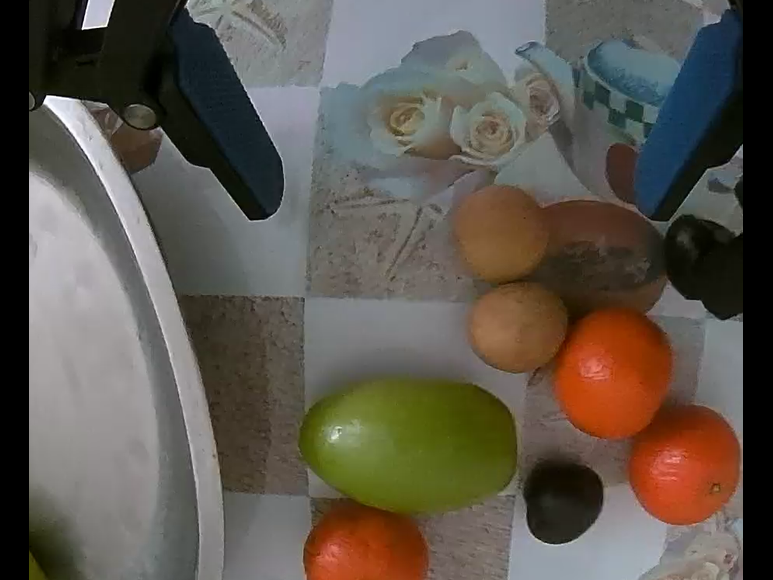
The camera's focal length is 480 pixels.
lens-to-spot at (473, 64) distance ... 13.4 centimeters.
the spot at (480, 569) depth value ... 14.2 centimeters.
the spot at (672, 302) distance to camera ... 14.0 centimeters.
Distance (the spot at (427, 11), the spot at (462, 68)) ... 2.3 centimeters.
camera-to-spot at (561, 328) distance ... 11.9 centimeters.
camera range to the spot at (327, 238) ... 13.6 centimeters.
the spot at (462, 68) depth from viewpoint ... 13.4 centimeters.
